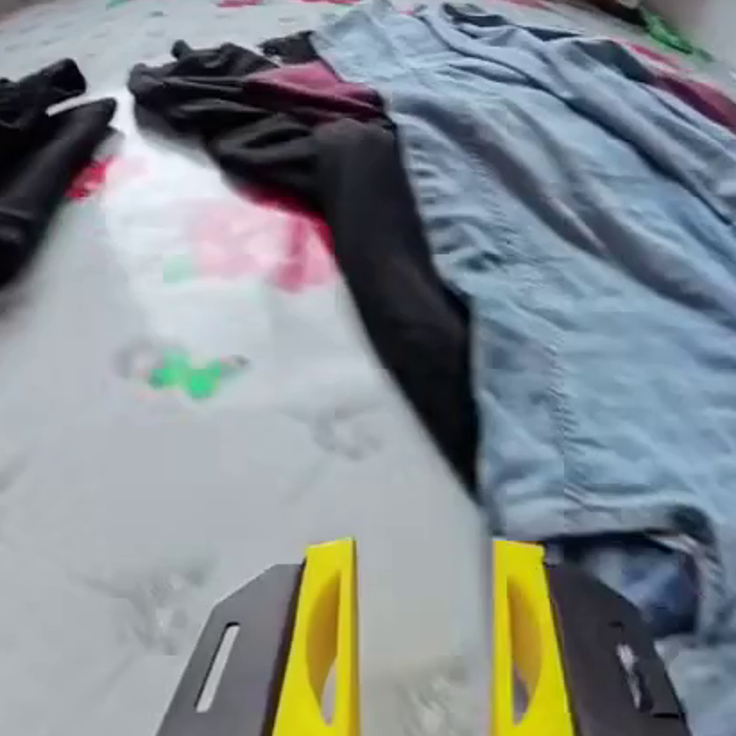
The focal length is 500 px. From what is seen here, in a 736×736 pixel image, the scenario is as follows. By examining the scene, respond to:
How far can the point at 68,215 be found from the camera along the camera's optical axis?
13.48 inches

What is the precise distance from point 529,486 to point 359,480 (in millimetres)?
77

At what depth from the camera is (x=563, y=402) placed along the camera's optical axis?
23.8 centimetres

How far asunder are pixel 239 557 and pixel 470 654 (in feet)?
0.35

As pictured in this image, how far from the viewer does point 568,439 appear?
0.737 ft

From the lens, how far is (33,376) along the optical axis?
24.8 centimetres

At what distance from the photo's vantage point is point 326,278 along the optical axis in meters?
0.31

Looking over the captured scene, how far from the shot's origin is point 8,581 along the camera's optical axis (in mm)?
177

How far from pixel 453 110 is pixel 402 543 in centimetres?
30.4

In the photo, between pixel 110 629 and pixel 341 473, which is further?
pixel 341 473

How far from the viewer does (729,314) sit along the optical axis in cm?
28.3

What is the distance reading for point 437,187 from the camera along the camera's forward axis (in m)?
0.32

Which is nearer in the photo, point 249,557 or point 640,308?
point 249,557

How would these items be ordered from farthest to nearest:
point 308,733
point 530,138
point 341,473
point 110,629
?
point 530,138
point 341,473
point 110,629
point 308,733

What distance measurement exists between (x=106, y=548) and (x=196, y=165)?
1.013 ft

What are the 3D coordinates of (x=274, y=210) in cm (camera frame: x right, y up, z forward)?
(-6.3, 11.1, 35.5)

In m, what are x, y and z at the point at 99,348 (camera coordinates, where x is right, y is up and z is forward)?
(-0.145, 0.019, 0.263)

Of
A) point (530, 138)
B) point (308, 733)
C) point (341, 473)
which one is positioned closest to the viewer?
point (308, 733)

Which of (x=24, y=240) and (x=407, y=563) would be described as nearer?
(x=407, y=563)

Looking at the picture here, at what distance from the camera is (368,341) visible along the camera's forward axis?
0.28 metres

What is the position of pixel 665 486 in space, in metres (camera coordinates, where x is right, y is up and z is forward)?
(0.139, -0.046, 0.208)

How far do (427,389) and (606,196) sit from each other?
0.667ft

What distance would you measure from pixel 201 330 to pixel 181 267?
2.28 inches
